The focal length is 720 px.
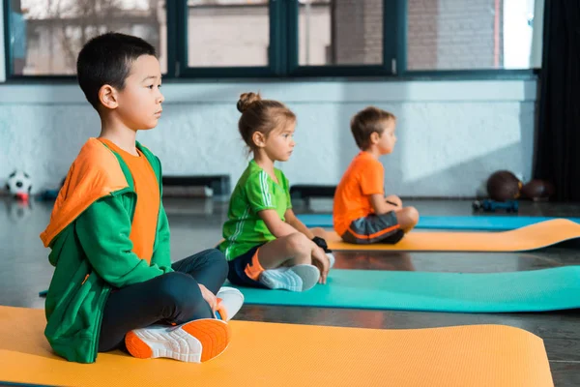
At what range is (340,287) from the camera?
2344mm

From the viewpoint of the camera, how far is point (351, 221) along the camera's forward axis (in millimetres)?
3354

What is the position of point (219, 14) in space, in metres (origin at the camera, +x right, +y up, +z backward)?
(-0.57, 1.46, -5.82)

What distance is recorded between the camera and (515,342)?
1.64 metres

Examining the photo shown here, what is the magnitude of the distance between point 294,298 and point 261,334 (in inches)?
18.0

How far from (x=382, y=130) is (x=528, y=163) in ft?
9.08

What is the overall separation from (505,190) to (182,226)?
2.63m

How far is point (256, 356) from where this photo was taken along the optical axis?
5.12 ft

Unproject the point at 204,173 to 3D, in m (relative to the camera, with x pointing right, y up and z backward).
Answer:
(-0.72, 0.17, -6.03)

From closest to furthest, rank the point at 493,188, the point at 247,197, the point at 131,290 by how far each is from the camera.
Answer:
the point at 131,290
the point at 247,197
the point at 493,188

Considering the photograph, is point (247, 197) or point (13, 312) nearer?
point (13, 312)

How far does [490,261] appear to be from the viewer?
289 cm

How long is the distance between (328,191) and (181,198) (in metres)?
1.25

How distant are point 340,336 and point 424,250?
1538mm

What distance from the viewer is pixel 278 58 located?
19.1 feet

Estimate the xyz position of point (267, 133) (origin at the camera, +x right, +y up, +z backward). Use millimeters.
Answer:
(-77, 206, -2434)

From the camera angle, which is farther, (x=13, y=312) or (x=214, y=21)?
(x=214, y=21)

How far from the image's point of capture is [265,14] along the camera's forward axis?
580cm

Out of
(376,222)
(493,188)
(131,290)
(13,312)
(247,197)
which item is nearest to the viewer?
(131,290)

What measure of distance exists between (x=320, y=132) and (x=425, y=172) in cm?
92

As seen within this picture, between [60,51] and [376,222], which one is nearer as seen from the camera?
[376,222]

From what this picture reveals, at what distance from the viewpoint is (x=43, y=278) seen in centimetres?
254

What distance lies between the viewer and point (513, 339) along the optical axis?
167 cm
